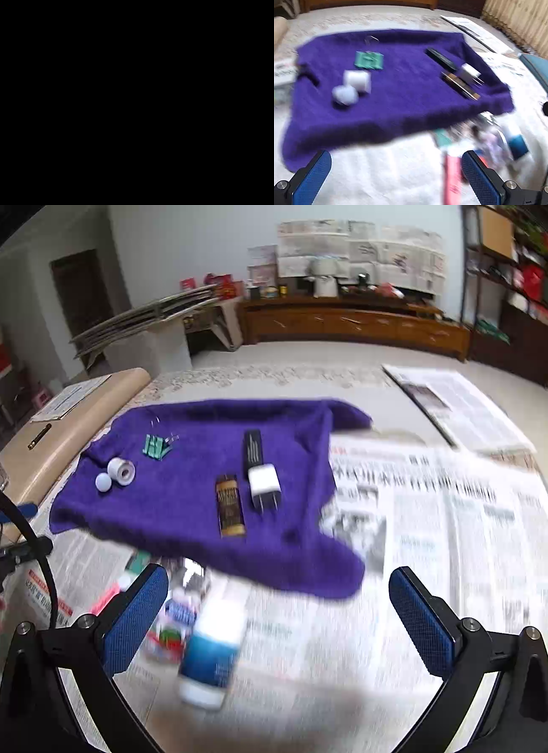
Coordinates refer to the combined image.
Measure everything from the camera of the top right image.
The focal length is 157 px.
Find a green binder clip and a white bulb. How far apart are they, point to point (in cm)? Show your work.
Green binder clip: pixel (369, 60), depth: about 25.4 cm
White bulb: pixel (344, 95), depth: about 19.3 cm
Gap in the image plane: about 6.7 cm
Depth gap = 25.4 - 19.3 = 6.1 cm
Straight-line distance = sqrt(gap in the image plane^2 + depth gap^2) = sqrt(6.7^2 + 6.1^2) = 9.1 cm
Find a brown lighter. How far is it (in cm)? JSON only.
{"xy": [460, 86], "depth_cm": 25.2}
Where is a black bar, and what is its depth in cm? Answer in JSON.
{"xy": [441, 57], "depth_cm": 29.9}
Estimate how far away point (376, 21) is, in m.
0.41
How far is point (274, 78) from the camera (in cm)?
22.5
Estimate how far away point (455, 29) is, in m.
0.47
